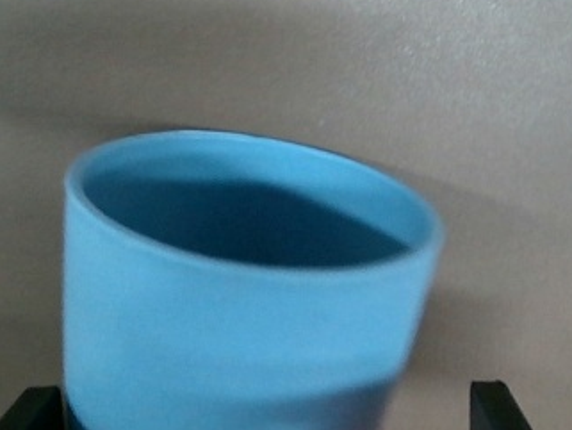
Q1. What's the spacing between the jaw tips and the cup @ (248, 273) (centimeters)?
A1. 6.3 cm from the fingertips.

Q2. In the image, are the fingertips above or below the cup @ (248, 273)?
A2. The fingertips appear below the cup @ (248, 273) in the image.

